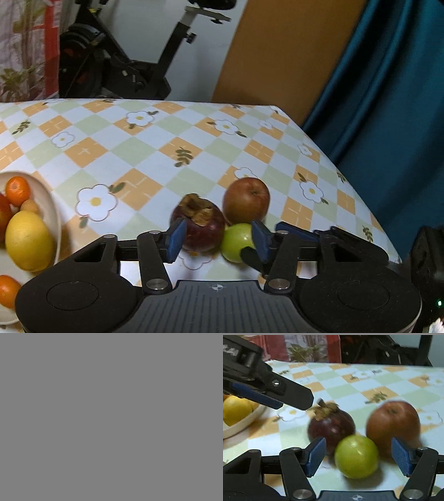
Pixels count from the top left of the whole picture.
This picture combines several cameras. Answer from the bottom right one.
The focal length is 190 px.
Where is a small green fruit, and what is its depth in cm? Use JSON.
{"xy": [356, 457], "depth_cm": 16.9}
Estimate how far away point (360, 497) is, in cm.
5.5
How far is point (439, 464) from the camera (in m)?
0.084
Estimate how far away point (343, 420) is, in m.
0.208
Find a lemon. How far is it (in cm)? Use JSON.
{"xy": [235, 410], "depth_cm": 25.7}
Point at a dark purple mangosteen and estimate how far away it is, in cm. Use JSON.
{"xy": [331, 426], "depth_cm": 20.0}
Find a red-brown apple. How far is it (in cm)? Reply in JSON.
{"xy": [393, 424], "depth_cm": 18.9}
